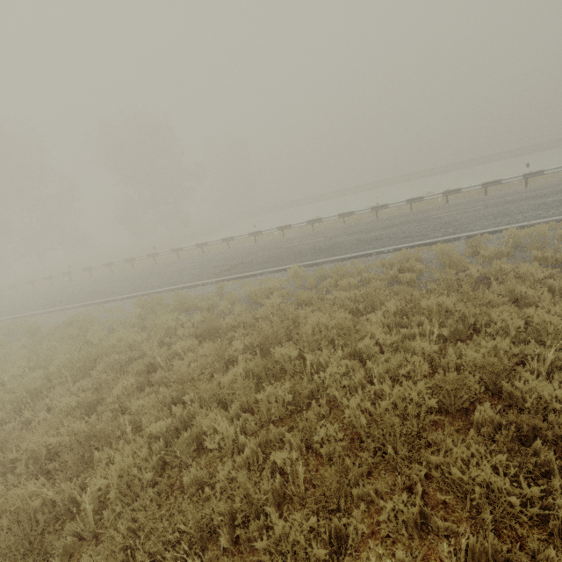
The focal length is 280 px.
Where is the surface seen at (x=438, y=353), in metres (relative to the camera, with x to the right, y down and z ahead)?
(2.83, 1.30, 5.04)

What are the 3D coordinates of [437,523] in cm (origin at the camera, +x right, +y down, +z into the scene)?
(148, 230, 266)

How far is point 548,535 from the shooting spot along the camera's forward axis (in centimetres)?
250

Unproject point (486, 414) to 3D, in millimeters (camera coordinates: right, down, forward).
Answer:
(2503, 1634, 3430)

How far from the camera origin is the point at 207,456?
4.14 meters

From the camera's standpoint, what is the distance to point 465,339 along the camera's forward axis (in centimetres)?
526

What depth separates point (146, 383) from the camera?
6207 mm

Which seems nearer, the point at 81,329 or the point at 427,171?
the point at 81,329

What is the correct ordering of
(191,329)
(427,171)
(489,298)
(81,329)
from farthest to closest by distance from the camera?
(427,171), (81,329), (191,329), (489,298)

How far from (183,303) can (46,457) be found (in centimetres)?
561

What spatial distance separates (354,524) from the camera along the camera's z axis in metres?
2.63

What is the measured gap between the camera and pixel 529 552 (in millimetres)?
2428

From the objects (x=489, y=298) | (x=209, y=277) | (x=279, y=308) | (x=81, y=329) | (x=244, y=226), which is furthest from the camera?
(x=244, y=226)

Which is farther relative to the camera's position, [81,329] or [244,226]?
[244,226]

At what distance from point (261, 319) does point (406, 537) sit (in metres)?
5.46

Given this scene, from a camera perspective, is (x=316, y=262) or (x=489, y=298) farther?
(x=316, y=262)

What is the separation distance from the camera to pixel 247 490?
3121 mm

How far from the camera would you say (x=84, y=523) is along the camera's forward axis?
3.61 m

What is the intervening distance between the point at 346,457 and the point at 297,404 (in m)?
1.22

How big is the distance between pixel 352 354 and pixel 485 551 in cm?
321
